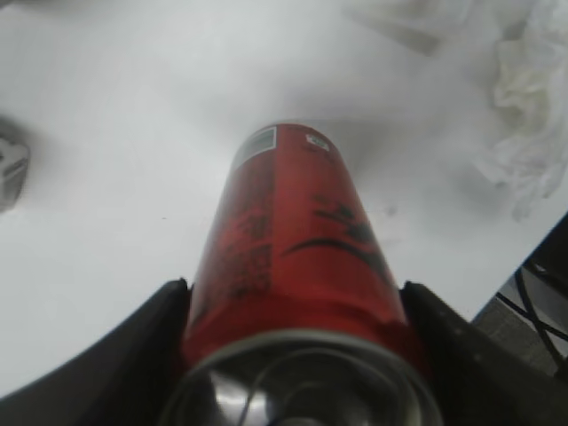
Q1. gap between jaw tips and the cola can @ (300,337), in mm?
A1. 47

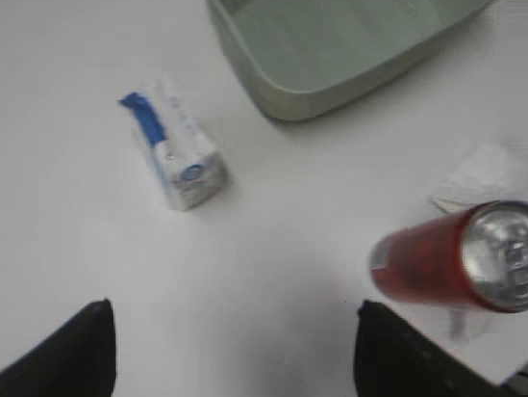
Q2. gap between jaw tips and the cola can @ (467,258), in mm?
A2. 164

